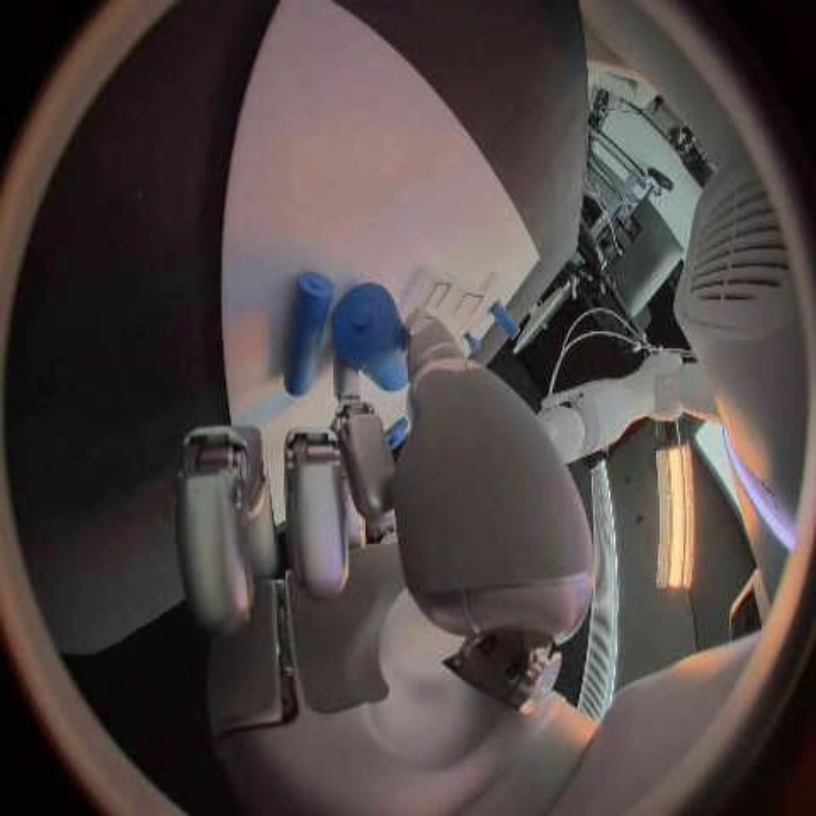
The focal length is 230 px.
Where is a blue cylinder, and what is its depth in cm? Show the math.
Location: (311, 328)
Opposite edges: (300, 394), (316, 273)
Apparent size = √((316 − 300)² + (394 − 273)²) = 122 px
Real size ≈ 4.7 cm
Distance from the camera = focal length × real size / apparent size = 230 × 4.7 / 122 = 8.9 cm
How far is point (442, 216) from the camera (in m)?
0.112
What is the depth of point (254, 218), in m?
0.053
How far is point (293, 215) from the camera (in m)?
0.062
